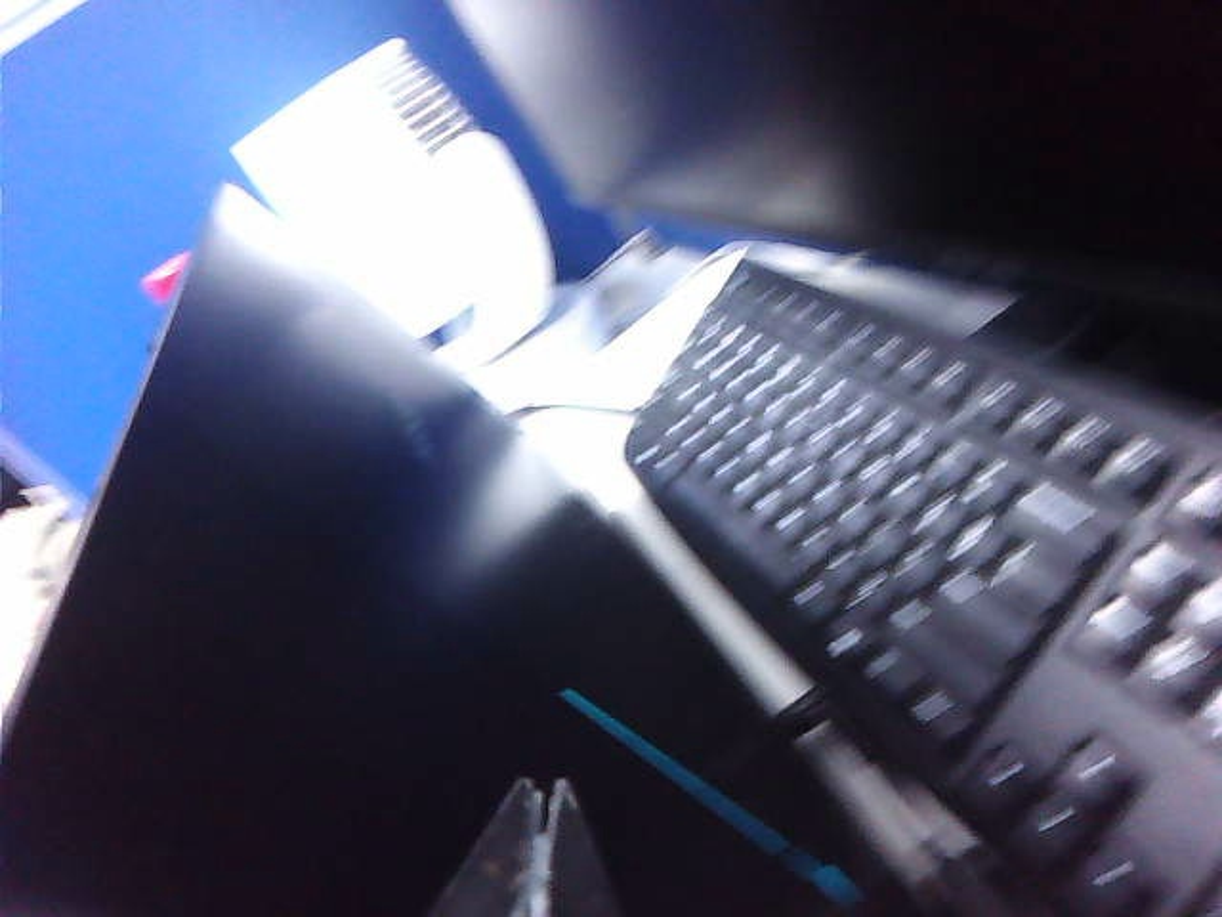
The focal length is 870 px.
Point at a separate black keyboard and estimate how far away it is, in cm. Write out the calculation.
Location: (969, 533)
Edge pixels: (851, 723), (1131, 396)
Size in the image = √((1131 − 851)² + (723 − 396)²) = 430 px
True size ≈ 14.2 cm
Depth = focal length × true size ÷ size in the image = 870 × 14.2 ÷ 430 = 28.7 cm
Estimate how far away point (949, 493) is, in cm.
31.8
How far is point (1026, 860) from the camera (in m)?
0.24
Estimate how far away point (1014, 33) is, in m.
0.18
